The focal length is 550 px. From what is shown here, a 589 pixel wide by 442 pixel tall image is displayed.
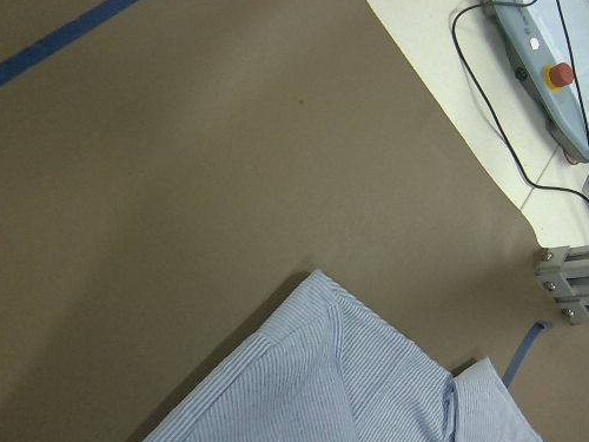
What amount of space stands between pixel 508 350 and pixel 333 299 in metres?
0.179

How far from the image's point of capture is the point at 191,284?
0.320m

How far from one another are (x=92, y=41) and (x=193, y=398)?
213mm

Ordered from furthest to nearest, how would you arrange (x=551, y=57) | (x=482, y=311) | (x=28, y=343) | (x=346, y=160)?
(x=551, y=57)
(x=482, y=311)
(x=346, y=160)
(x=28, y=343)

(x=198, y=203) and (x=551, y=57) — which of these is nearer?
(x=198, y=203)

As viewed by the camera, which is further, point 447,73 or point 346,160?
point 447,73

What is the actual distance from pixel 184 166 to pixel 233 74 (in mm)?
75

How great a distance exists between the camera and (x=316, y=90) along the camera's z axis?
39.6 centimetres

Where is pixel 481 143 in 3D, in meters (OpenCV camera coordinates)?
(0.219, -0.091, 0.654)

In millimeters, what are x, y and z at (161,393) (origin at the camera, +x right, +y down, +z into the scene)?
(-73, 95, 300)

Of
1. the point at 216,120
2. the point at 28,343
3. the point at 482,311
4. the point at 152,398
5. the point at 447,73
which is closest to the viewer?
the point at 28,343

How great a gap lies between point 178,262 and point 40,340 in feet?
0.276

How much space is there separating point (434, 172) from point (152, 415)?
28.3 cm

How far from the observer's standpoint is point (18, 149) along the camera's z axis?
0.921 feet

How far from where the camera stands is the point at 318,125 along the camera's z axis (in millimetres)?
392

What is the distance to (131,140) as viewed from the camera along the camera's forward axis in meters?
0.315

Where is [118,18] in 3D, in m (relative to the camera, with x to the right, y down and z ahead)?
(-0.106, -0.122, 0.324)

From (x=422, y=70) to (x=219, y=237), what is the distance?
1.275 ft

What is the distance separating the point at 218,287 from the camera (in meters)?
0.329

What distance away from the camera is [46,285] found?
10.90 inches

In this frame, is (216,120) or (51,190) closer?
(51,190)

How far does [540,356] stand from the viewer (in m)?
0.477

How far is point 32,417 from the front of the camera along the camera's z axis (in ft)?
0.862
